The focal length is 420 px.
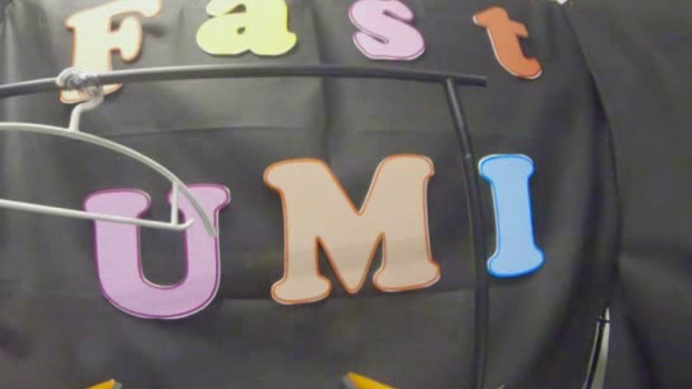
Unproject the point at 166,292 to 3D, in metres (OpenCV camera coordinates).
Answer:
(-0.344, 0.221, 0.720)

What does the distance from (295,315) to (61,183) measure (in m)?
0.59

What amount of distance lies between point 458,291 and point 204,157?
2.055 ft

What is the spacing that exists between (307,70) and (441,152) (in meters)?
0.50

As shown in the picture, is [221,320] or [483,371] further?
[221,320]

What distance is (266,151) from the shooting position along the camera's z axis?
81.1 centimetres

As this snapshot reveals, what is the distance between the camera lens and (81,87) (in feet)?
1.21

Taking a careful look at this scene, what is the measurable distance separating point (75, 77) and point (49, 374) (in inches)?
27.62

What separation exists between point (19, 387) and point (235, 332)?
51.3 cm

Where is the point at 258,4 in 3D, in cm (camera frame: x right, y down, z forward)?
(-18.7, -55.3, 92.2)

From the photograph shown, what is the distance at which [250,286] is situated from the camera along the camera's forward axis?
0.76 m

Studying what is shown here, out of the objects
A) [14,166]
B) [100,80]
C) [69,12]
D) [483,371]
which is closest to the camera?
[100,80]

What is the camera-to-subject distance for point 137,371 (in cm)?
65.8

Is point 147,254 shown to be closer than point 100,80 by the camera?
No

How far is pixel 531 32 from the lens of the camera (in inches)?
43.47

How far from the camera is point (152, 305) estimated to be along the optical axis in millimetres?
708

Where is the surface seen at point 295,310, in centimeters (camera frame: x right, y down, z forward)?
(-9.1, 25.7, 76.5)

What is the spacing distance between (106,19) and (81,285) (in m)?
0.74

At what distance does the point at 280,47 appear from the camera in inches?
35.21

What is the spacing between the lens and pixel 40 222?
67.3 centimetres

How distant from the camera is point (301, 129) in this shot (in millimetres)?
841

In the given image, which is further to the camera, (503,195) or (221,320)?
(503,195)

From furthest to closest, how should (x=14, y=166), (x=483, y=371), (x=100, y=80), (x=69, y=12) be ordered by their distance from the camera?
(x=69, y=12) → (x=14, y=166) → (x=483, y=371) → (x=100, y=80)
